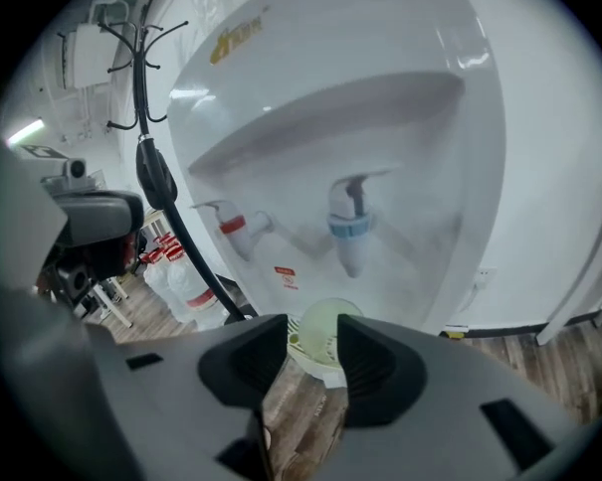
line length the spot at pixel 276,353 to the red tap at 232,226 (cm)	11.0
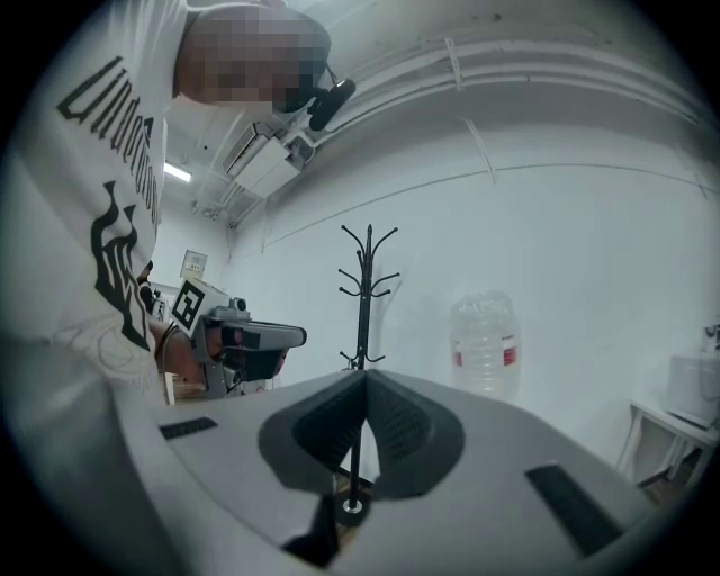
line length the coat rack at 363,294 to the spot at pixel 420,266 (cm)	38.2
